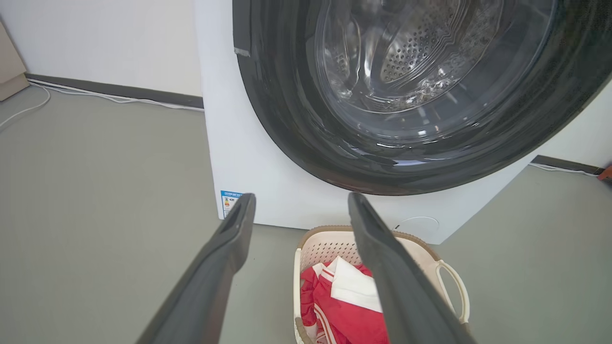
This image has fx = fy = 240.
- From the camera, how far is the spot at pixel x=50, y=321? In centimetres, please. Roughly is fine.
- The depth is 39 centimetres.
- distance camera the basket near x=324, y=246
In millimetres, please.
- That's 488 millimetres.
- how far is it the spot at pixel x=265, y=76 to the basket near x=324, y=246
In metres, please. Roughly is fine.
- 0.35 metres or so.
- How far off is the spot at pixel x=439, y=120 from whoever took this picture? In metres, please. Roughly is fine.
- The depth is 0.39 metres.
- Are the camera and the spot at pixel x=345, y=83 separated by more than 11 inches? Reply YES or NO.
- YES
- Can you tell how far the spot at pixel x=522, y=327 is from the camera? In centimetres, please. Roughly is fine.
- 52 centimetres from the camera.
